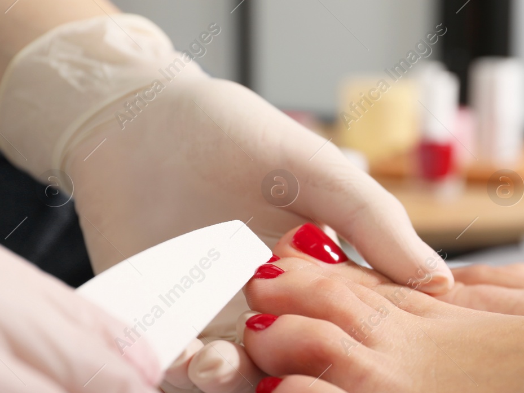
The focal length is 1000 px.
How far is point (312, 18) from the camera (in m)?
0.926
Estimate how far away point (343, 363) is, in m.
0.326
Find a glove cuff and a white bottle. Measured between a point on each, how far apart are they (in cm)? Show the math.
Glove cuff: at (79, 85), depth ≈ 37.3 cm
White bottle: at (500, 109), depth ≈ 73.6 cm
Difference across the image ≈ 20.5 cm
Depth difference = 73.6 - 37.3 = 36.3 cm
Straight-line distance = sqrt(difference across the image^2 + depth difference^2) = sqrt(20.5^2 + 36.3^2) = 41.7 cm
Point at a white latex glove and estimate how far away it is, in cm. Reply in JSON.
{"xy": [186, 166], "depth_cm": 36.0}
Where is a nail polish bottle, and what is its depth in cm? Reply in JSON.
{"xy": [437, 123], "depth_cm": 71.0}
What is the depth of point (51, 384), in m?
0.261
